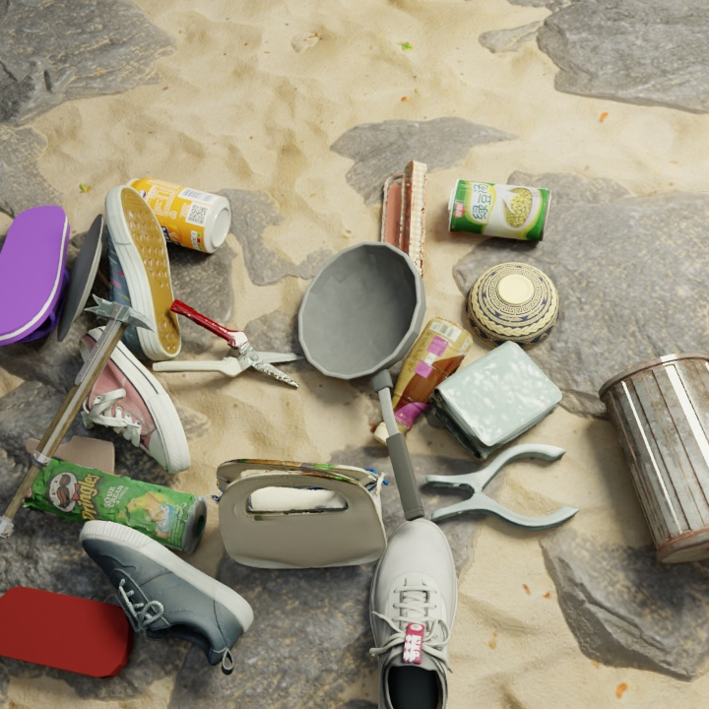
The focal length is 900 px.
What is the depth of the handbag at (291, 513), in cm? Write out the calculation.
Edge pixels: (218, 513), (382, 513)
Actual span parallel to the image plane ≈ 18.1 cm
Apparent span = 382 - 218 = 164 px
Distance = focal length × actual span / apparent span = 900 × 18.1 / 164 = 99.3 cm
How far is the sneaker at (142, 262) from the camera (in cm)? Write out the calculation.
Edge pixels: (125, 185), (152, 360)
Actual span parallel to the image plane ≈ 23.5 cm
Apparent span = √((152 - 125)² + (360 - 185)²) = 177 px
Distance = focal length × actual span / apparent span = 900 × 23.5 / 177 = 119.5 cm
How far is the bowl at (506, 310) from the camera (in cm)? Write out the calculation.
Edge pixels: (465, 305), (559, 305)
Actual span parallel to the image plane ≈ 11.6 cm
Apparent span = 559 - 465 = 94 px
Distance = focal length × actual span / apparent span = 900 × 11.6 / 94 = 111.1 cm
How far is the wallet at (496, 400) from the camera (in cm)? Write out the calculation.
Edge pixels: (449, 431), (539, 367)
Actual span parallel to the image plane ≈ 13.0 cm
Apparent span = √((539 - 449)² + (431 - 367)²) = 110 px
Distance = focal length × actual span / apparent span = 900 × 13.0 / 110 = 106.4 cm
